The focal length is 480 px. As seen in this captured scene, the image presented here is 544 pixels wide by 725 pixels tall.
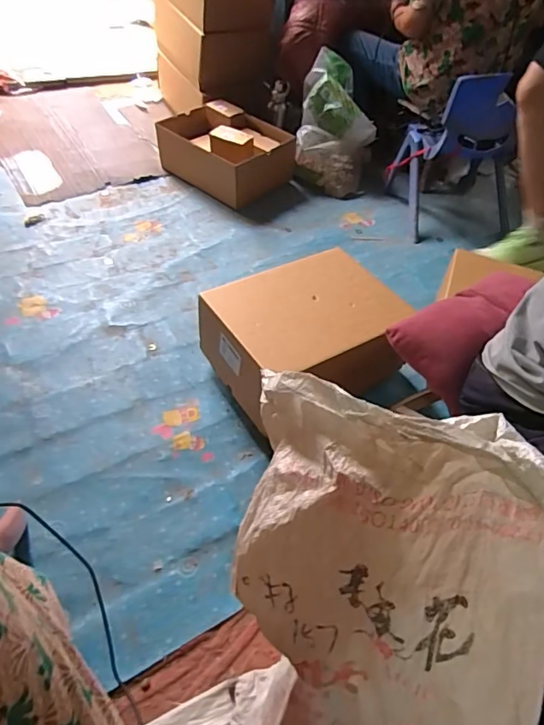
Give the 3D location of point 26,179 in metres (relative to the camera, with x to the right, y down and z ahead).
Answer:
(-0.791, -0.599, 1.589)

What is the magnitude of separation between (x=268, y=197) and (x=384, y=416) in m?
1.51

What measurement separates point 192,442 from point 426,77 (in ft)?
4.46

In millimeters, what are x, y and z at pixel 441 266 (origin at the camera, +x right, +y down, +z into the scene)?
(531, -301, 1460)

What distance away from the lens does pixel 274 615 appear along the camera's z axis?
39.8cm

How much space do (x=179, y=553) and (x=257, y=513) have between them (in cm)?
55.8

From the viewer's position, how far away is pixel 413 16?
4.611 ft

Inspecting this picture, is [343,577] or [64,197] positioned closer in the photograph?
[343,577]

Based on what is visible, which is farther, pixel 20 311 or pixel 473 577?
pixel 20 311

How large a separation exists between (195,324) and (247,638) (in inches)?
27.41

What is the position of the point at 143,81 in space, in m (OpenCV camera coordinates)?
(-0.531, -1.173, 1.988)

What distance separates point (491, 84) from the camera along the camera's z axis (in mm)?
1288

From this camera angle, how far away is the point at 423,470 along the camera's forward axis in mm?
300

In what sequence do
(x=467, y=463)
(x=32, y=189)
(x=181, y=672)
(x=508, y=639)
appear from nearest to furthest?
(x=467, y=463)
(x=508, y=639)
(x=181, y=672)
(x=32, y=189)

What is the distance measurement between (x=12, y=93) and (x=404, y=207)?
1526 mm

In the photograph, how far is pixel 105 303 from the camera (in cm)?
127.1

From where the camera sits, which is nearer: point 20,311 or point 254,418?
point 254,418

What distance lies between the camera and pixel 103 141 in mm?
1777

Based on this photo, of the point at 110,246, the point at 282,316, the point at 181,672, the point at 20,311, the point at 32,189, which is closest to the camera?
the point at 181,672

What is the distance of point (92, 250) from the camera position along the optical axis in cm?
141.4

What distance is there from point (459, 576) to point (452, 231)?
4.919 ft

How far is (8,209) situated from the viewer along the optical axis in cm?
147.9

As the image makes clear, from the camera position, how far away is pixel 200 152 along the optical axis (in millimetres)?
1541
